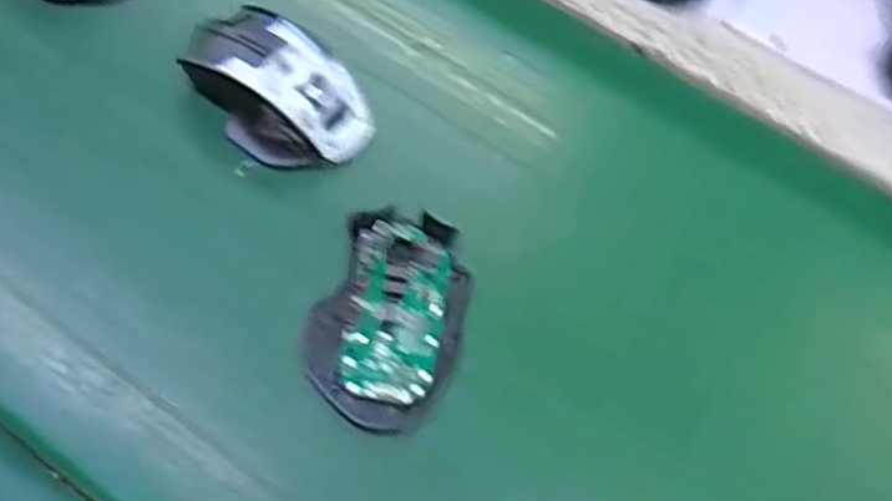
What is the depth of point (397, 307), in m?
0.435
